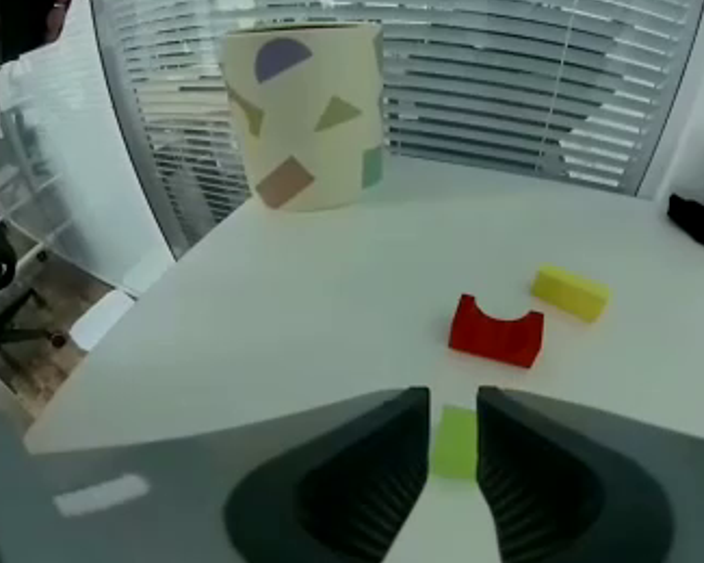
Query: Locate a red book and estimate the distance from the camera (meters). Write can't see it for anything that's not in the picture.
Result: can't see it
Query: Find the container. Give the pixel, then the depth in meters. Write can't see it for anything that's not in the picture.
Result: (304, 115), 0.294 m
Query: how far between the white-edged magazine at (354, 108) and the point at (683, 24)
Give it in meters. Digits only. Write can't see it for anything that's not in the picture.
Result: can't see it
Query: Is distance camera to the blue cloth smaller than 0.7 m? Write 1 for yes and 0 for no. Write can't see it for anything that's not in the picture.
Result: can't see it
